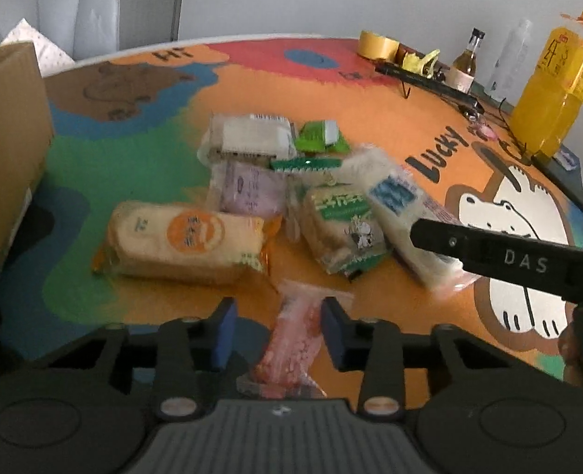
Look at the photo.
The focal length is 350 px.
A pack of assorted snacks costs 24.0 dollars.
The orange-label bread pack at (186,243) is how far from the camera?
17.3 cm
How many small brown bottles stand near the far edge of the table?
One
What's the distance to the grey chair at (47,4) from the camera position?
61.6 cm
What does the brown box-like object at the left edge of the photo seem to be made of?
It seems to be made of cardboard.
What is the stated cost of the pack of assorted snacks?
24.0 dollars
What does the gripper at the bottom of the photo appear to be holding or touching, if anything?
It does not appear to be gripping anything, though a small pinkish packet lies between its fingers in the view.
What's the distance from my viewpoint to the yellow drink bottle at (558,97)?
42.4 cm
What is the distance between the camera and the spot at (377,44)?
58.1 cm
